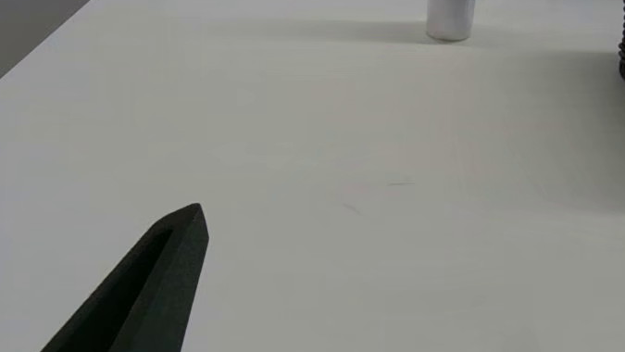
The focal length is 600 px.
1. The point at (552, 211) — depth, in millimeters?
303
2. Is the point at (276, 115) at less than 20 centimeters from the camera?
Nope.
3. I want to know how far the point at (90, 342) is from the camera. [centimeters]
8.7
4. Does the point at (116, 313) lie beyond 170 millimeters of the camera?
Nope.
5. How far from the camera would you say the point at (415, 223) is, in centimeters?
30.1
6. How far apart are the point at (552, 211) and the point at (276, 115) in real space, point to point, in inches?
7.3
